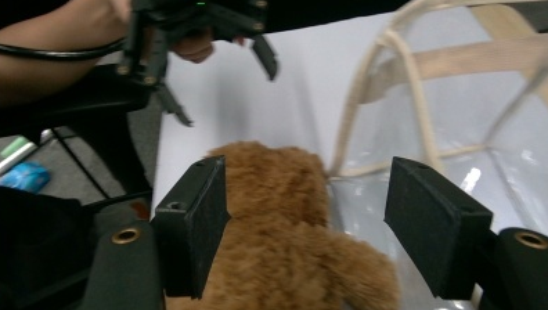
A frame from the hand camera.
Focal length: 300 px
**Question:** Compute the depth of point (140, 170) in camera coordinates. Use mm.
**Answer:** 615 millimetres.

**Question:** closer to camera: point (472, 86) or point (191, 197)?
**Answer:** Point (191, 197).

**Question:** Which is at a greater distance from the camera, point (505, 244) or point (234, 65)?
**Answer:** Point (234, 65).

**Question:** Camera distance of point (244, 128)? Use mm.
**Answer:** 413 millimetres.

**Question:** Camera-to-point (110, 100) range? Use mm.
**Answer:** 419 millimetres.

